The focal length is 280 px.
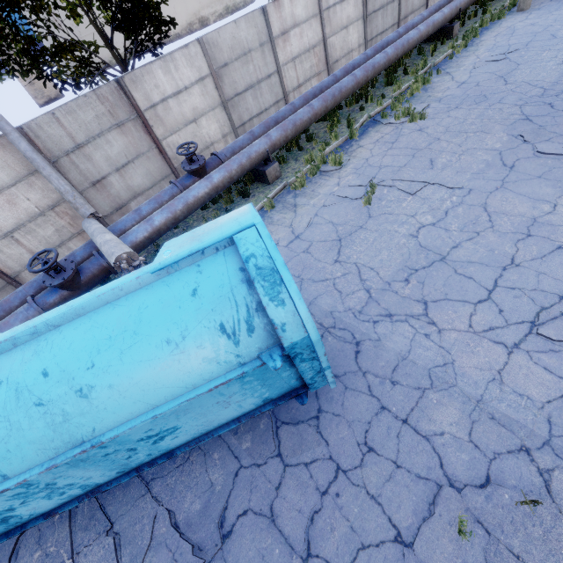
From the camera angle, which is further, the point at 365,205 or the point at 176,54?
the point at 176,54

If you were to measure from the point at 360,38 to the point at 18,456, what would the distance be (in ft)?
59.1

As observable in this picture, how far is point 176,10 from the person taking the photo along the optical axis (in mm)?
58125

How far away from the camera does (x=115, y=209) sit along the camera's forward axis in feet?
29.9

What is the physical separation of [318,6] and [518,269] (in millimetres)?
12668

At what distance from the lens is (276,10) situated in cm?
1011

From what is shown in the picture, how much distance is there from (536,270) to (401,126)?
6.67 metres

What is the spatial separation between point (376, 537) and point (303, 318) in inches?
110

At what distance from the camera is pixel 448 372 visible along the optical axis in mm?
4145

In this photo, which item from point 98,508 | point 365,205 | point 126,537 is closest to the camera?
point 126,537

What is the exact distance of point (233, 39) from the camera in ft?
31.1

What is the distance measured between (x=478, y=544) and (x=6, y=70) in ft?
63.0

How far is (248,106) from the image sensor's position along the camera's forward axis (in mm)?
10828

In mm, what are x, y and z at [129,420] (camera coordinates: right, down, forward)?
(-1520, 1397, 2820)

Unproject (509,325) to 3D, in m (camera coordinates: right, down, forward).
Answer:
(3.51, 0.68, 4.32)

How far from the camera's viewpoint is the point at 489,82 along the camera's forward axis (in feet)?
31.2

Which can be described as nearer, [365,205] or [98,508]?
[98,508]

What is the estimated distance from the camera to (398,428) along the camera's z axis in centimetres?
387

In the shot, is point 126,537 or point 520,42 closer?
point 126,537

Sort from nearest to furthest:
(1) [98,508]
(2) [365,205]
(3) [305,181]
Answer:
(1) [98,508], (2) [365,205], (3) [305,181]

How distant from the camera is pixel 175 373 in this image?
2793 millimetres

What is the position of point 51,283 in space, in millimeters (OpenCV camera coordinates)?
(-4961, 47, 6070)

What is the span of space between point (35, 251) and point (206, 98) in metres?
7.18
